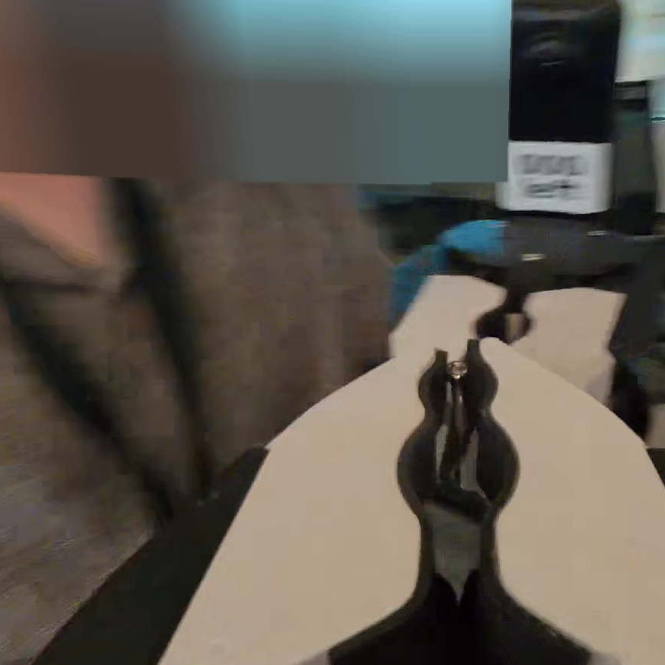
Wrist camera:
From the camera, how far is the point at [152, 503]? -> 27.6 cm
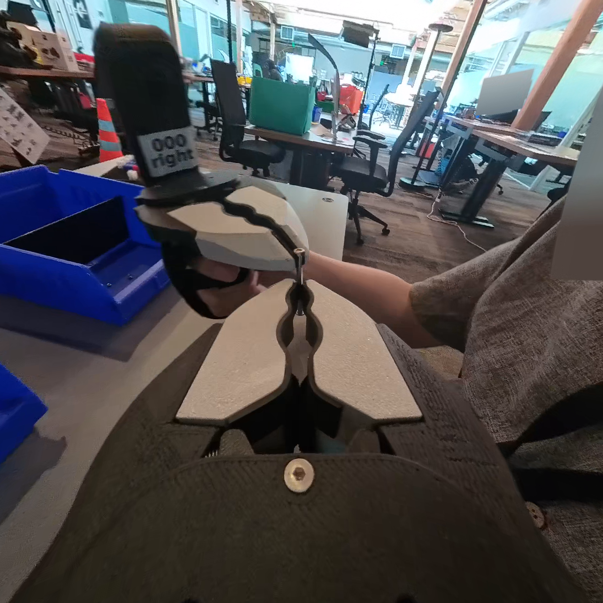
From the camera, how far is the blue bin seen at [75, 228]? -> 36.5 cm
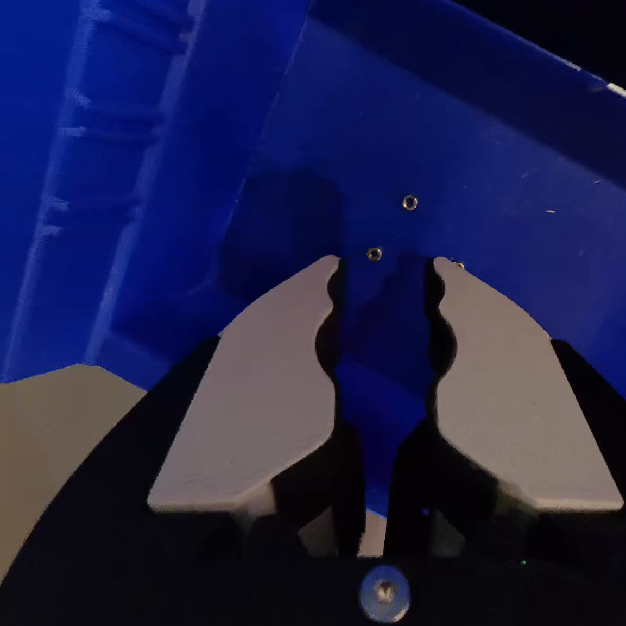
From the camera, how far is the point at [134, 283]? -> 14.9 cm
